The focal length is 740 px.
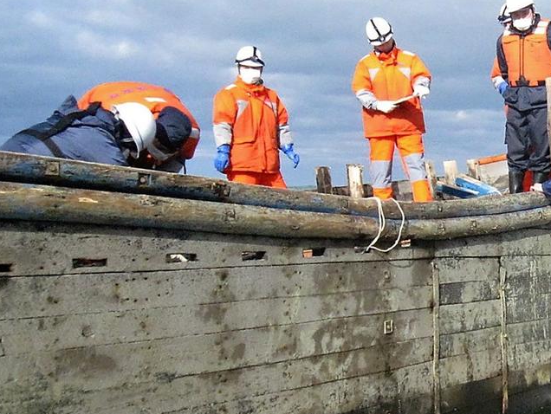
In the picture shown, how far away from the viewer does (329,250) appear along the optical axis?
15.0 feet

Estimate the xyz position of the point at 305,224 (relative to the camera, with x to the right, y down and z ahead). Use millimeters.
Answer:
(174, 103, 4308)

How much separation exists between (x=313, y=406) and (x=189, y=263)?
4.31 feet

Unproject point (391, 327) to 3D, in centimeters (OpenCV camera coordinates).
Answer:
(77, 81, 494)

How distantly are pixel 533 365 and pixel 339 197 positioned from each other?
2696 millimetres

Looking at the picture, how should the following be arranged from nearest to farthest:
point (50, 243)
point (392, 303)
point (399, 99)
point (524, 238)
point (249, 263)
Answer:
point (50, 243)
point (249, 263)
point (392, 303)
point (524, 238)
point (399, 99)

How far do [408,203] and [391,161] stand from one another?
219cm

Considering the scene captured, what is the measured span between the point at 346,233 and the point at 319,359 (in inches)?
31.2

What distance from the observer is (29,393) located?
328cm

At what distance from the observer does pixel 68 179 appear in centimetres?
336

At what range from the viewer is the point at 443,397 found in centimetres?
538

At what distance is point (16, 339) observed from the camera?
3248 millimetres

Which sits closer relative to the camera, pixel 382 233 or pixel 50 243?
pixel 50 243

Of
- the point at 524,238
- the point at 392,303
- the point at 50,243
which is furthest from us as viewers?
the point at 524,238

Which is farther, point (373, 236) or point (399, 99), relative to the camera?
point (399, 99)

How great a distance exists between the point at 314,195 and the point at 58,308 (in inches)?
68.0

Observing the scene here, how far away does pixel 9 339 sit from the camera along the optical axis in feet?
10.6

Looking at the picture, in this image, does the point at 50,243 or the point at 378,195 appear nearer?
the point at 50,243

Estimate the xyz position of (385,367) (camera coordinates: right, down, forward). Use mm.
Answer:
(736, 1070, 4926)

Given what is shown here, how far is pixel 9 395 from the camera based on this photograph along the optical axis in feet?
10.6

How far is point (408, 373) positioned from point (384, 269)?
31.2 inches

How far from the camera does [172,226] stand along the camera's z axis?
145 inches

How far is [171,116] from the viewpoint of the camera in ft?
15.3
